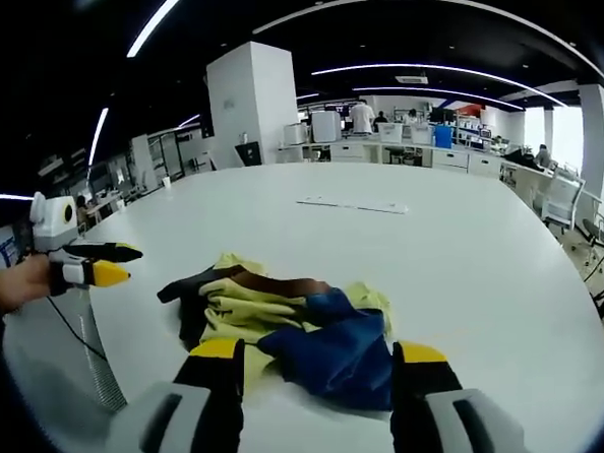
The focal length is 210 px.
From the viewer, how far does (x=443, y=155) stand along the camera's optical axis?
5.756 feet

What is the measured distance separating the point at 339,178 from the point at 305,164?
0.45m

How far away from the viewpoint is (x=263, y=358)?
17.0cm

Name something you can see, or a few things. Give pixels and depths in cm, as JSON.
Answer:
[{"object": "garment", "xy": [274, 307], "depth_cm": 20.6}, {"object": "flat sheet", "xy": [355, 205], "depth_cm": 51.2}]

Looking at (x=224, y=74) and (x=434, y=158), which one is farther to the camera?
(x=224, y=74)

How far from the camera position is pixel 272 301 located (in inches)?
8.40

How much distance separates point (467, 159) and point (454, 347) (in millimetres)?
2264

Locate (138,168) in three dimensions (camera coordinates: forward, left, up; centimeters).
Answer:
(448.4, 450.2, 169.1)

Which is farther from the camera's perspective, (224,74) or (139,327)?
(224,74)

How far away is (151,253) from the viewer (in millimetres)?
450

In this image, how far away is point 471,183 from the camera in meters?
0.61

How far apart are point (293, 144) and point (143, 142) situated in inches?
194.41

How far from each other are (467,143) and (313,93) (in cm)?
448.3

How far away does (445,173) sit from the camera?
2.433 feet

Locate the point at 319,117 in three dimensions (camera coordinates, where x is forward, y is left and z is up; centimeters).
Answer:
(230.8, -19.4, 130.5)

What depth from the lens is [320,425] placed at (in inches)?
4.59

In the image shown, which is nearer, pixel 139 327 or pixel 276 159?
pixel 139 327

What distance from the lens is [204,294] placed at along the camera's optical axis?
0.23m
